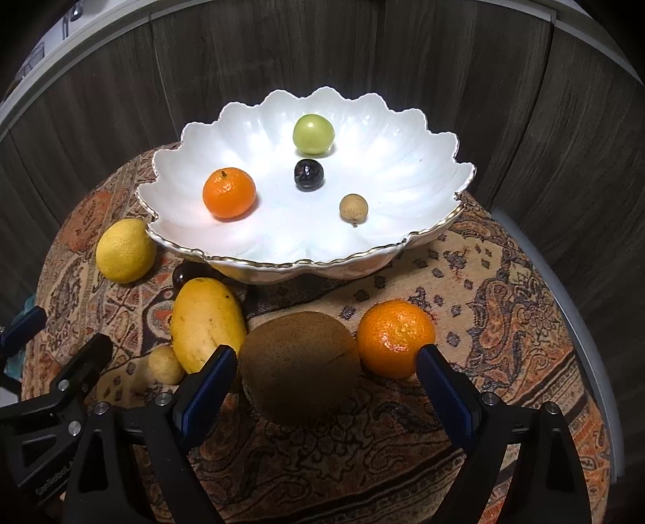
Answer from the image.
Q: what's the gap in depth from the surface at (174, 350) to the surface at (236, 140)
In cm, please.
A: Relative to the surface at (174, 350), the surface at (236, 140) is further back by 12.7 cm.
Q: Compared with the surface at (456, 340), is the surface at (292, 146) closer to the camera?
A: no
Q: Compute the depth of the surface at (278, 157) in camera coordinates. In cm, please.
A: From the lens, the surface at (278, 157) is about 26.6 cm away.
Q: Give me the depth of the surface at (418, 267). In cm, please.
A: Seen from the camera, the surface at (418, 267) lies at a depth of 18.4 cm.
Q: How far is the surface at (418, 267) located from the surface at (456, 340), in cm?
A: The Euclidean distance from the surface at (418, 267) to the surface at (456, 340) measures 6.4 cm.
Q: Estimate how far from the lens the surface at (229, 312) is. In cm, please.
A: Relative to the camera, the surface at (229, 312) sits at a depth of 13.7 cm.
